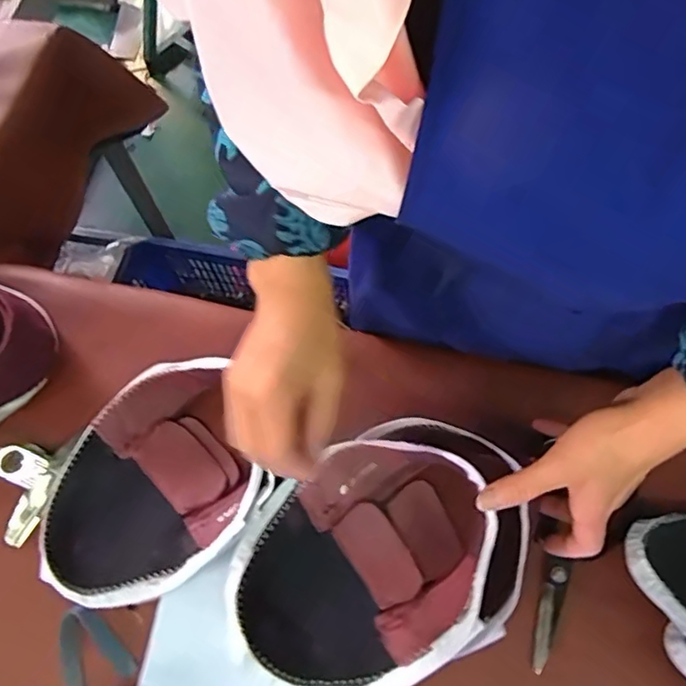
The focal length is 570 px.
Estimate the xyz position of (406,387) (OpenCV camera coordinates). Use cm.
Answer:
(6.4, 4.5, 58.0)

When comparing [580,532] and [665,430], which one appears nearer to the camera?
[665,430]

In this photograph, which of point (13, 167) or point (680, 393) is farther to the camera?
point (13, 167)

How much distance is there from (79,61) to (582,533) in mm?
887

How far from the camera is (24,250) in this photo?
77.9cm

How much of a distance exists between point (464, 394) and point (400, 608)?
0.677ft

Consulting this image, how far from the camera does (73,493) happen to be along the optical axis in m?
0.503

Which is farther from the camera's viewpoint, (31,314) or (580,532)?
(31,314)

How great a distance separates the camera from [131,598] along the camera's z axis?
1.503ft

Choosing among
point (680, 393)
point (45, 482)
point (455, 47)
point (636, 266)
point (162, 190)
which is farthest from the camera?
point (162, 190)

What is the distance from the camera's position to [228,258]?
1.200m

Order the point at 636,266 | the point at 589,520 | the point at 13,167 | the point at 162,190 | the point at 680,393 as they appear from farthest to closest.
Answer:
1. the point at 162,190
2. the point at 13,167
3. the point at 589,520
4. the point at 680,393
5. the point at 636,266

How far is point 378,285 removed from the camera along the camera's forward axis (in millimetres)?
497

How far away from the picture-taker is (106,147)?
107.7 centimetres

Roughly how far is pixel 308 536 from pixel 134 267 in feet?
2.813

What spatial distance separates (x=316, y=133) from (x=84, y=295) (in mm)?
471

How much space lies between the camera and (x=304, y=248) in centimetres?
36.8

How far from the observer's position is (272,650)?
0.442 metres

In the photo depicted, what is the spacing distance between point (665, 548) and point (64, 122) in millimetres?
910

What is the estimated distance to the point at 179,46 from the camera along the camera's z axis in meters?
1.818

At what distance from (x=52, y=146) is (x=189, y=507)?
24.10 inches

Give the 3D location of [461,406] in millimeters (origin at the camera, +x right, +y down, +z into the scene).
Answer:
(116, 62, 559)

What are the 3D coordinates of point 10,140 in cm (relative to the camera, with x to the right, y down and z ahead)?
(-44.7, -27.3, 77.0)
